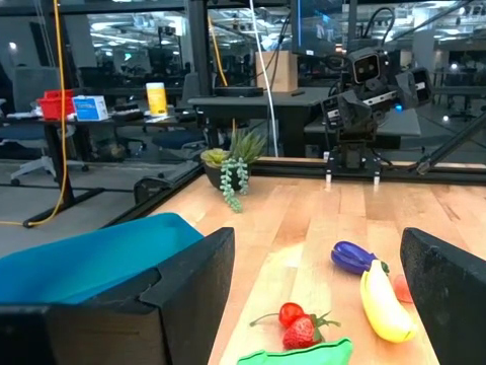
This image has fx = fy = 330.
Suppose a robot drags the banana a little to the left. Relative to the image, is that toward the centre or away from the centre?
A: away from the centre
B: toward the centre

B: toward the centre

In this frame rotated by 180 degrees, is the eggplant to the right or left of the blue tupperware?
A: right
B: left

B: left

Wiping the photo from its left edge toward its right edge, which gets reached sooner, the blue tupperware or the eggplant?
A: the blue tupperware
B: the eggplant

A: the blue tupperware

Gust hitting the banana on its centre-facing side: would it move right or left in the photo?
A: right
B: left

A: right

